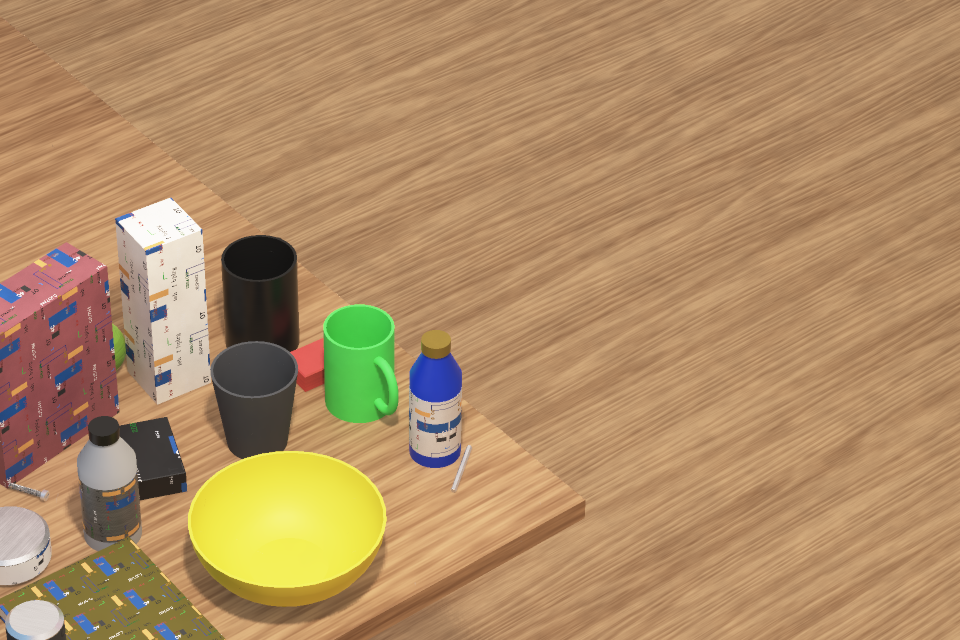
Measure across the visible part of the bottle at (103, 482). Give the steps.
Actual size ≈ 5.6 cm
Edges: (79, 485), (137, 480)
Size in pixels = √((137 - 79)² + (485 - 480)²) = 58 px
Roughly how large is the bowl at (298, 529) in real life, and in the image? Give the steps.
Actual size ≈ 19.2 cm
Edges: (188, 529), (384, 529)
Size in pixels = 384 - 188 = 196 px
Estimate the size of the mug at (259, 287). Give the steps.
Actual size ≈ 11.5 cm
Edges: (258, 235), (261, 341)
Size in pixels = √((261 - 258)² + (341 - 235)²) = 106 px
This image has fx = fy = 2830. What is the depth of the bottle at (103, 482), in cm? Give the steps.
Distance = focal length × actual size / size in pixels = 2830 × 5.6 / 58 = 273.2 cm
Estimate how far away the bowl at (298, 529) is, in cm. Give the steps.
Distance = focal length × actual size / size in pixels = 2830 × 19.2 / 196 = 277.2 cm
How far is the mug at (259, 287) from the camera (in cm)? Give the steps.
Distance = focal length × actual size / size in pixels = 2830 × 11.5 / 106 = 307.0 cm
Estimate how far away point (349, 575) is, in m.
2.723
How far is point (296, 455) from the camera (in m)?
2.847
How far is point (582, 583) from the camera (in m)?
3.956
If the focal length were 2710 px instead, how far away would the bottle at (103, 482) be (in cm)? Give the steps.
Distance = focal length × actual size / size in pixels = 2710 × 5.6 / 58 = 261.7 cm
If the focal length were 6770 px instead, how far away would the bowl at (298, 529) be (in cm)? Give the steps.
Distance = focal length × actual size / size in pixels = 6770 × 19.2 / 196 = 663.2 cm
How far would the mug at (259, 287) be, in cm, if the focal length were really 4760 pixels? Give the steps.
Distance = focal length × actual size / size in pixels = 4760 × 11.5 / 106 = 516.4 cm
